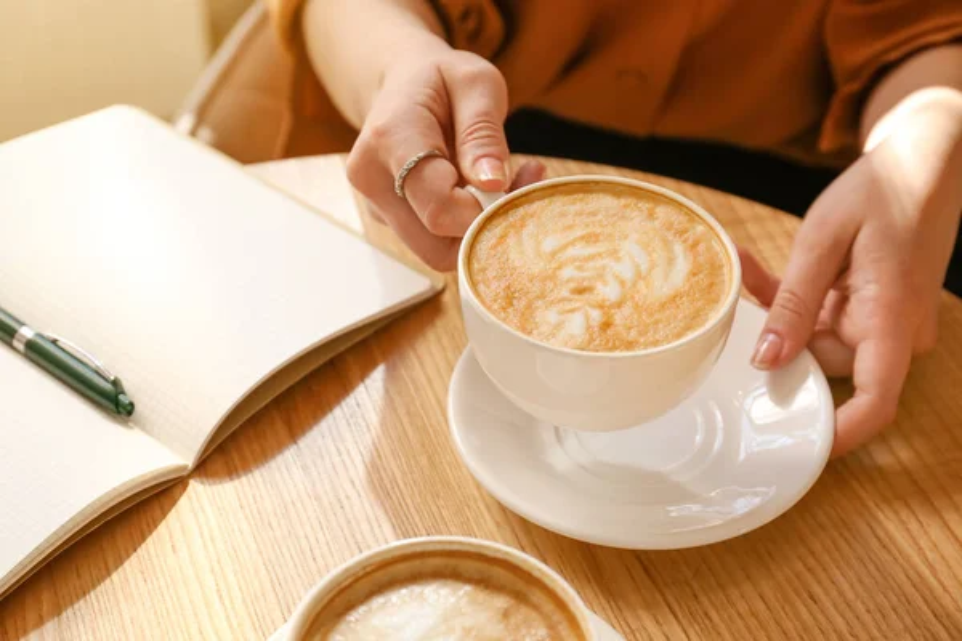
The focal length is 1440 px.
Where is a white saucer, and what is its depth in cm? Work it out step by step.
Location: (656, 457)
Edges: (470, 470), (832, 438)
Apparent size = sqrt((832 - 470)^2 + (470 - 438)^2) = 363 px
True size ≈ 14.6 cm
Distance from the camera = focal length * true size / apparent size = 1440 * 14.6 / 363 = 57.9 cm
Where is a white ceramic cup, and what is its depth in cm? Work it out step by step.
Location: (592, 372)
Edges: (467, 324), (714, 362)
Apparent size = sqrt((714 - 467)^2 + (362 - 324)^2) = 250 px
True size ≈ 9.2 cm
Distance from the camera = focal length * true size / apparent size = 1440 * 9.2 / 250 = 53.0 cm
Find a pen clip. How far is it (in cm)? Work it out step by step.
Location: (80, 356)
Edges: (42, 334), (116, 378)
Apparent size = sqrt((116 - 42)^2 + (378 - 334)^2) = 86 px
True size ≈ 3.7 cm
Distance from the camera = focal length * true size / apparent size = 1440 * 3.7 / 86 = 62.0 cm
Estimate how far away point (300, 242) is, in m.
0.683
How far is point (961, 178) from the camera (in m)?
0.676
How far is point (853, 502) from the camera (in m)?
0.584
